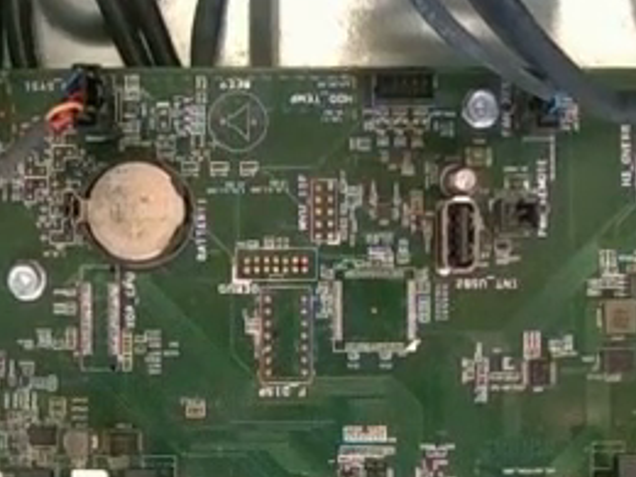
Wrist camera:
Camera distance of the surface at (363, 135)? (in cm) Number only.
20.3

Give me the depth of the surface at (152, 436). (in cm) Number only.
20.2

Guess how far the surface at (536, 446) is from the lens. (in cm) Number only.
20.0

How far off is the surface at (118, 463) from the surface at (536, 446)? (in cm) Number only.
8.7

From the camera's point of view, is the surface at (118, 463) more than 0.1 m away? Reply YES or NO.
YES

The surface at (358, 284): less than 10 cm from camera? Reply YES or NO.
NO

